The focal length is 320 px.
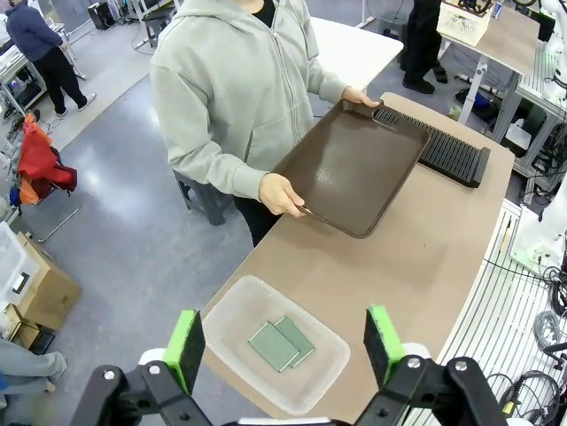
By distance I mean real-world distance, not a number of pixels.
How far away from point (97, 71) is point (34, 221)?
7.415 ft

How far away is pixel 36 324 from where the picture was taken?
159.0 cm

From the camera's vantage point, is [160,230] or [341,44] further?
[160,230]

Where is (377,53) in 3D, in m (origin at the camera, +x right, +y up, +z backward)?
(0.450, 0.786, -1.372)

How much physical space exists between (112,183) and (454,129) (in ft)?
7.839

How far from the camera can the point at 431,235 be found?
2.894ft

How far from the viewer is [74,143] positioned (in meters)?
2.676

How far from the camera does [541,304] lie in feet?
2.745

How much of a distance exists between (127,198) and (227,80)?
6.210ft

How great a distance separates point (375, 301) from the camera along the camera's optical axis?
2.643 ft

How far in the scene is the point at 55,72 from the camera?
2.365 meters

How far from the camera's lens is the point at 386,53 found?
53.92 inches

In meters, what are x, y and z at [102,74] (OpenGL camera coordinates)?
(-2.316, 1.792, -3.304)

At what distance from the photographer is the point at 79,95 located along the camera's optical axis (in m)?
2.756

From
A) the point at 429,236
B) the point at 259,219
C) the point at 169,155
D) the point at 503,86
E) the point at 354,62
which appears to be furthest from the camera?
the point at 503,86

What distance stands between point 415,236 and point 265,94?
57.8 cm

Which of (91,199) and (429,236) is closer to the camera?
(429,236)

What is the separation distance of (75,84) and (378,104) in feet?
10.564

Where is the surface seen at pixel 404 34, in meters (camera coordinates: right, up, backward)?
(1.122, 1.706, -2.525)

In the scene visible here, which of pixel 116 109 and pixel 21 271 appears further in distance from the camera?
pixel 116 109

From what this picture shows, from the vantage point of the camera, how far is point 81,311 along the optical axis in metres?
1.765

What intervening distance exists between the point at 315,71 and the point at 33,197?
2150 millimetres

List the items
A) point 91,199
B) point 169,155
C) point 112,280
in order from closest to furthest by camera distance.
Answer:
1. point 169,155
2. point 112,280
3. point 91,199
